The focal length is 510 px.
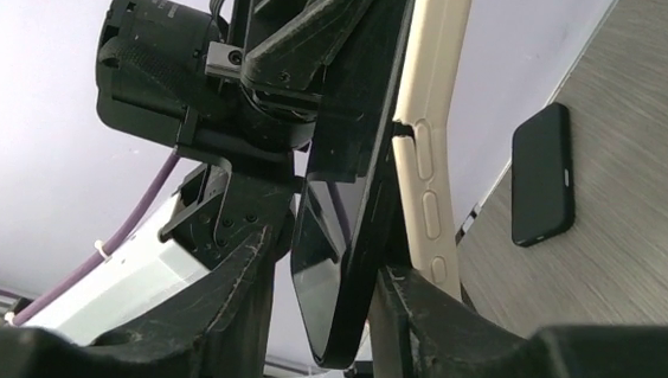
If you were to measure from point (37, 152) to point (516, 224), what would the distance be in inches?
22.13

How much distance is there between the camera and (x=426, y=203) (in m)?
0.111

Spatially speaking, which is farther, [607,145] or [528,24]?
[528,24]

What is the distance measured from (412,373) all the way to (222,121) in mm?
225

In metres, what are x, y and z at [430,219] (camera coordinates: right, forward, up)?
(0.021, 0.112, -0.007)

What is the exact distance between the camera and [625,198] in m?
0.432

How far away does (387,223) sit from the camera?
0.116 metres

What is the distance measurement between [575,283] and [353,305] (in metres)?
0.393

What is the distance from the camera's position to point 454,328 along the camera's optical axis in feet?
0.260

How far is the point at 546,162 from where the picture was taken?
0.520 metres

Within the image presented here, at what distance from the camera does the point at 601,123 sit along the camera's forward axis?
48.8 centimetres

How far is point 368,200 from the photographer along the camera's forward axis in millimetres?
114

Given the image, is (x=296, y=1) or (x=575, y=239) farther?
(x=575, y=239)

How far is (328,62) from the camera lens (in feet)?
0.501

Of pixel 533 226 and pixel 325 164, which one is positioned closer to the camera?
pixel 325 164

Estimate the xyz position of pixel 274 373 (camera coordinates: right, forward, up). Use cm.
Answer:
(-9.2, 78.2, -28.3)

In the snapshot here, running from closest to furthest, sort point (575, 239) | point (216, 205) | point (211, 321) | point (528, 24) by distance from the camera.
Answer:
point (211, 321), point (216, 205), point (575, 239), point (528, 24)

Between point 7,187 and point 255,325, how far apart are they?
2.143ft

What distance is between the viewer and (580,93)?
1.733 feet

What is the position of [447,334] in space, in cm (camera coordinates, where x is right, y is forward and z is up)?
(1.7, 7.6, -2.2)

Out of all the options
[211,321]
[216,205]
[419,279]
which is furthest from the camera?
[216,205]

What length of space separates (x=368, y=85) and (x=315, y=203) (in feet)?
0.167

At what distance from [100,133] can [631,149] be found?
0.565m
